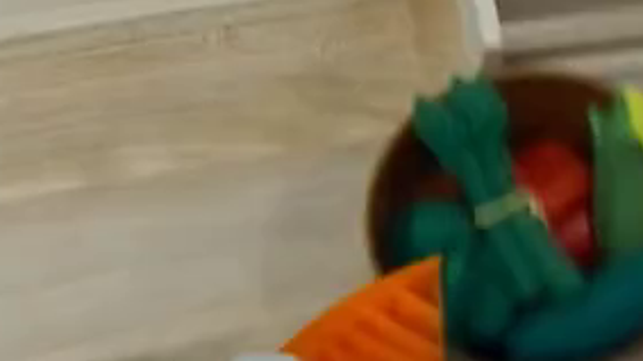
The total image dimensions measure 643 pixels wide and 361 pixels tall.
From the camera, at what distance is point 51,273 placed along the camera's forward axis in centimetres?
43.4

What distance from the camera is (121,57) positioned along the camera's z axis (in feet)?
1.536

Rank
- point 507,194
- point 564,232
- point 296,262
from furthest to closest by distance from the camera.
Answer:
point 296,262 → point 564,232 → point 507,194

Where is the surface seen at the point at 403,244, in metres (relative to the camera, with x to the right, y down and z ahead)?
(0.034, 0.026, 0.338)

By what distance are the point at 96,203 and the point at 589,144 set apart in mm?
248

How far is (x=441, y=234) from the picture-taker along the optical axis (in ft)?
1.101

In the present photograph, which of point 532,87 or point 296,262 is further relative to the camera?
point 296,262

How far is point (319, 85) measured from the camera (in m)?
0.454

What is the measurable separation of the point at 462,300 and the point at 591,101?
0.100 m

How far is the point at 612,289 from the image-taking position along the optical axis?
0.314 meters

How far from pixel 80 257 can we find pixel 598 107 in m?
0.263

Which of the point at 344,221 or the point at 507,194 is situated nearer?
the point at 507,194

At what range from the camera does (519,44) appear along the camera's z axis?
41.9 cm

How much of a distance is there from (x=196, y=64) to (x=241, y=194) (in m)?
0.076

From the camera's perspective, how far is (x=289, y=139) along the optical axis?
44.5 centimetres

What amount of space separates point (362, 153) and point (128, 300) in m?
0.139

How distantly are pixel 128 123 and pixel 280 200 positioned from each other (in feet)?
0.295

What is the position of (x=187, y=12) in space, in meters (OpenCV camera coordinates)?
(-0.070, -0.089, 0.473)

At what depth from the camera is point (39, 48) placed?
0.473 meters

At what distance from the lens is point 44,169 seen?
0.452 metres

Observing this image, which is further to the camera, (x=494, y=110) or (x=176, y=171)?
(x=176, y=171)

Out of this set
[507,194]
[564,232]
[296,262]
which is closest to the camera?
[507,194]

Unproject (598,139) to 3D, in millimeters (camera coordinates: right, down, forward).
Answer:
(114, -17, 332)
